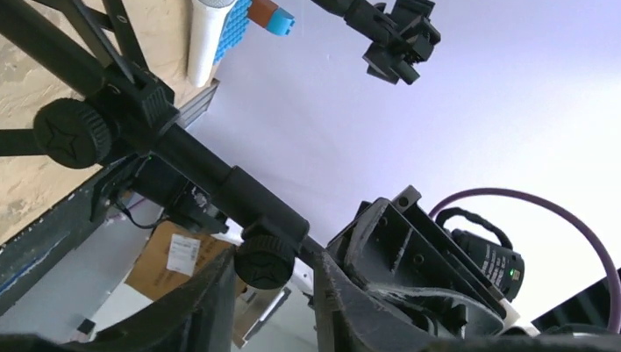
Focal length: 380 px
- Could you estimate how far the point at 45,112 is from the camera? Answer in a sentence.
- The estimated depth of the point at 45,112 from the camera is 11 cm.
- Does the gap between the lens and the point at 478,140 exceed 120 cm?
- no
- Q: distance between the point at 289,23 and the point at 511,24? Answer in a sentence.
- Going straight from the point at 289,23 to the point at 511,24 covers 37 cm.
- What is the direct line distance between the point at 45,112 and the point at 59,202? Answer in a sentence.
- The actual distance between the point at 45,112 and the point at 59,202 is close to 32 cm.
